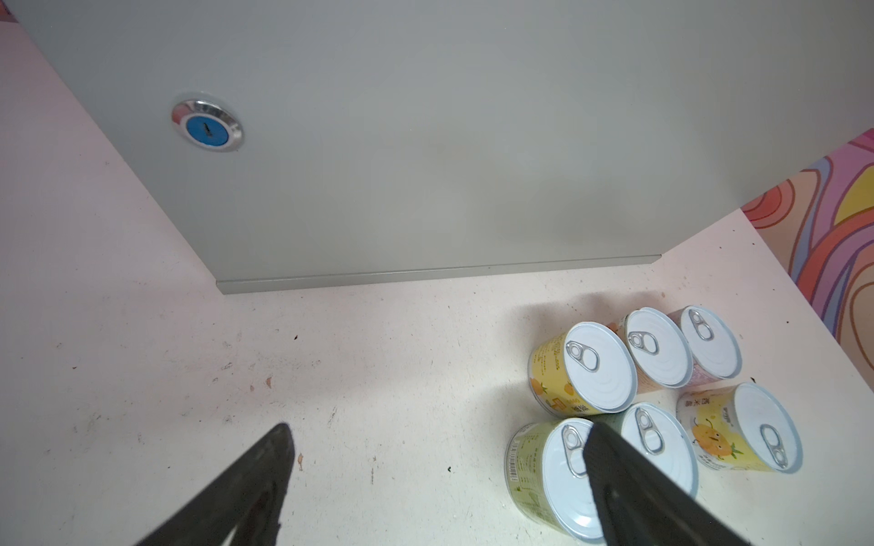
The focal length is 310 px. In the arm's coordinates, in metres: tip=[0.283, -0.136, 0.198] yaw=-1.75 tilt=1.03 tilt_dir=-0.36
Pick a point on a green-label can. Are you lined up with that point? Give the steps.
Green-label can: pixel (553, 477)
Going straight down, the gripper lands at: (371, 458)
Offset right in the picture: about 0.124 m
Offset up in the picture: about -0.013 m
Picture right, in the arm's axes = (cos(yaw), sin(yaw)) = (cos(-1.75), sin(-1.75)) = (-0.178, -0.984)
Picture up, in the arm's axes = (-sin(yaw), cos(yaw)) = (0.984, -0.178)
Move = offset right * picture right + offset up * picture up = 0.124 * (-0.178, -0.984) + (-0.013) * (0.984, -0.178) = (-0.035, -0.120) m
Target = tip + move = (0.283, -0.136) + (-0.035, -0.120) = (0.248, -0.256) m
Length of the move = sqrt((-0.035)^2 + (-0.120)^2) = 0.125 m
Lined up (within 0.02 m)? 0.125 >= 0.02, so no
